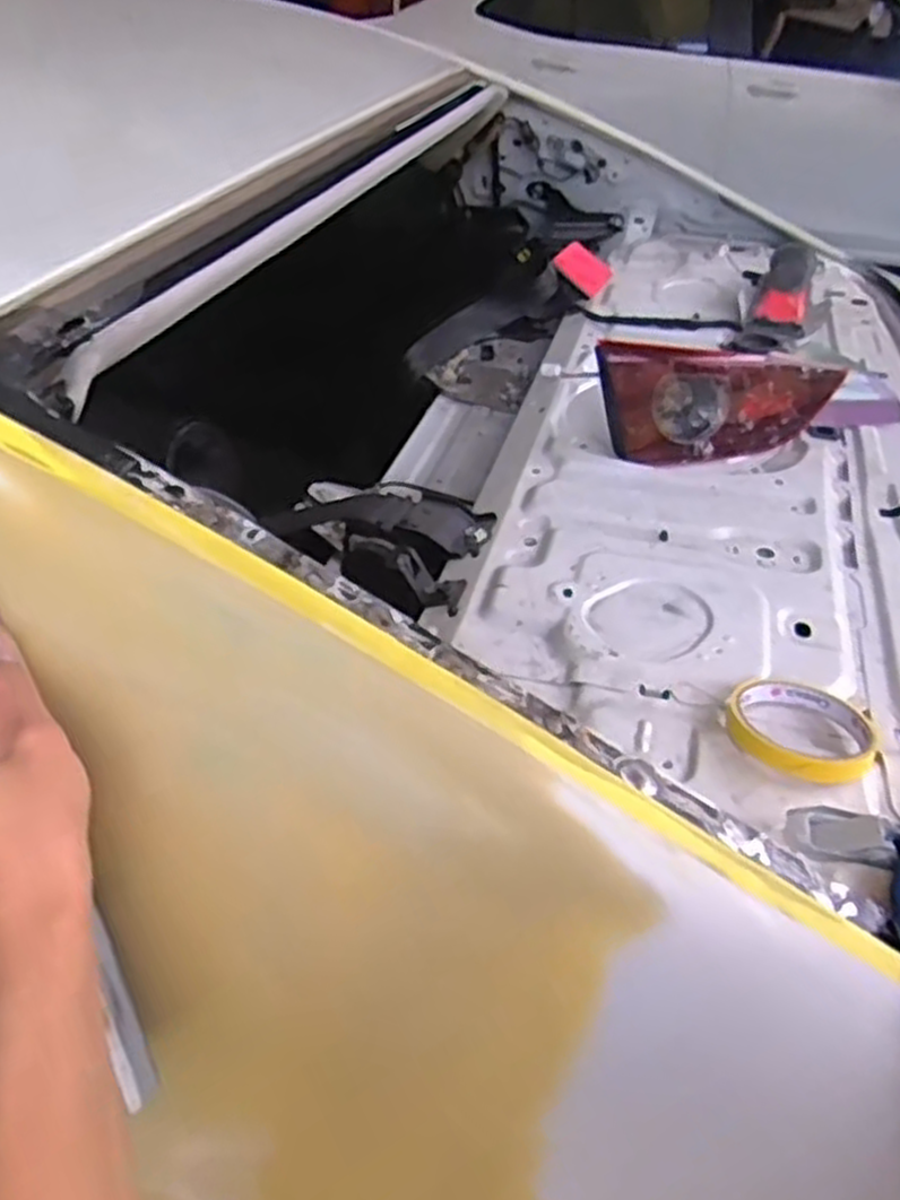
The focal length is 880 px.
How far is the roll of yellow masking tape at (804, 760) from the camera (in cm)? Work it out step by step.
Edges: (724, 702), (876, 760)
Physical size: about 9.9 cm
Size in pixels = sqrt((876 - 724)^2 + (760 - 702)^2) = 163 px
Distance = focal length * physical size / size in pixels = 880 * 9.9 / 163 = 53.4 cm
